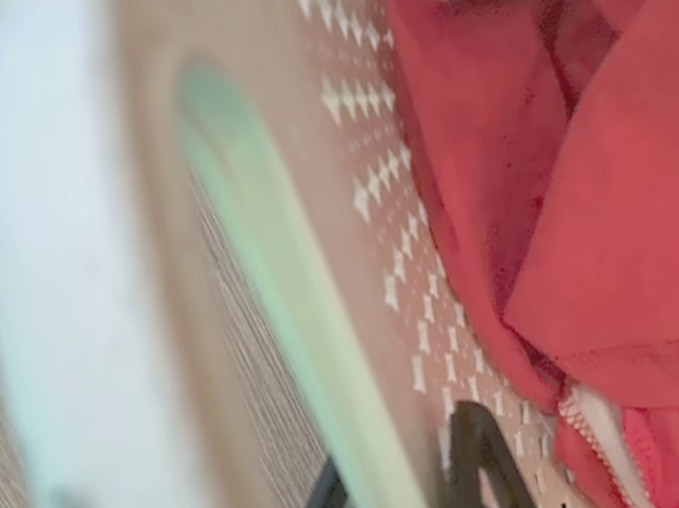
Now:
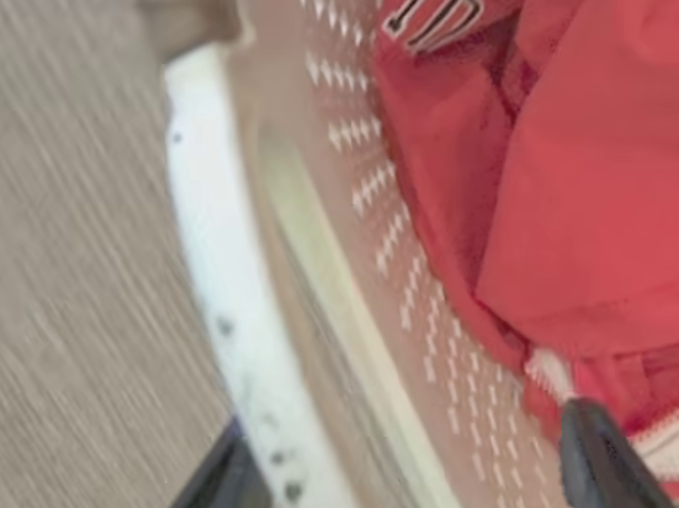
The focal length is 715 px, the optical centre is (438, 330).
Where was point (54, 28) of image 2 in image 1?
out of view
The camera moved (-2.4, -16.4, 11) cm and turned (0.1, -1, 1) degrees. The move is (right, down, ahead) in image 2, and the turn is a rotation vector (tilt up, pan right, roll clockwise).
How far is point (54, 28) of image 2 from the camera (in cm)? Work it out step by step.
Same point in image 1: out of view, so can't triangulate
Depth by eye ~ 22.6 cm
